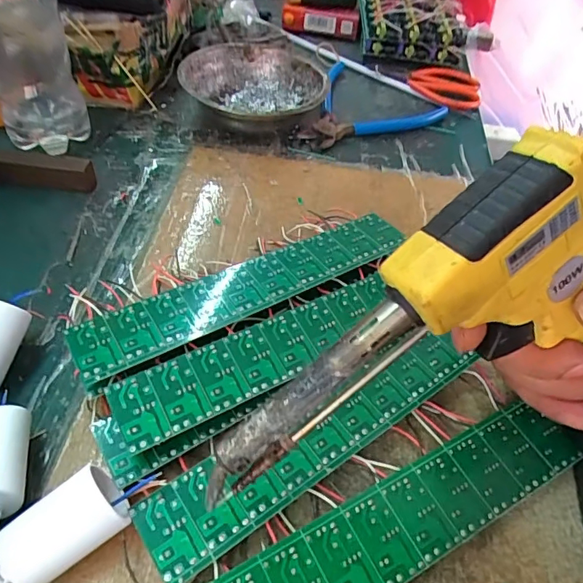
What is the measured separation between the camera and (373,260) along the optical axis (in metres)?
0.297

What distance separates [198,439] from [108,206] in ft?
0.668

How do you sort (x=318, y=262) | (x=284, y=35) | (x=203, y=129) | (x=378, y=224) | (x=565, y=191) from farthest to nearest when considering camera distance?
(x=284, y=35) → (x=203, y=129) → (x=378, y=224) → (x=318, y=262) → (x=565, y=191)

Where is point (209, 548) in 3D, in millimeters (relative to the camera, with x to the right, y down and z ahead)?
(-34, 107, 203)

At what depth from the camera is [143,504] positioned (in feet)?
0.694

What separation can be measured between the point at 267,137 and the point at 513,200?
296 mm

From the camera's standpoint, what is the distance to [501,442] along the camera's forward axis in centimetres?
24.4

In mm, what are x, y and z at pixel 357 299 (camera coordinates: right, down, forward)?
(38, 4, 277)

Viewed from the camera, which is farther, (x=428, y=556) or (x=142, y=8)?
(x=142, y=8)

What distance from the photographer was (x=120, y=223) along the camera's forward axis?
13.70 inches

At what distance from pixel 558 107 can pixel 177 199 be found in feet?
8.222

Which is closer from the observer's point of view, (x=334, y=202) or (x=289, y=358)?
(x=289, y=358)

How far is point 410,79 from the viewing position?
507 mm

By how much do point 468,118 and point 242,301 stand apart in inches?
13.68

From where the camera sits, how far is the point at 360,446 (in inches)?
9.31

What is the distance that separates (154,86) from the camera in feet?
1.503

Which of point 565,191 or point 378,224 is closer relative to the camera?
point 565,191

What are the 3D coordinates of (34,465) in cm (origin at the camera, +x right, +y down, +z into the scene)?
(-12.5, 8.5, 23.6)

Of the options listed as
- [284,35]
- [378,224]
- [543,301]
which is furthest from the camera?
[284,35]

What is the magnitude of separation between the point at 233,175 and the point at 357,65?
0.244 metres

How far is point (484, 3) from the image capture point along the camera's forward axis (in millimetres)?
1742

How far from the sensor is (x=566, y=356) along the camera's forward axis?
0.210m

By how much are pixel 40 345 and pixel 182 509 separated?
0.135 meters
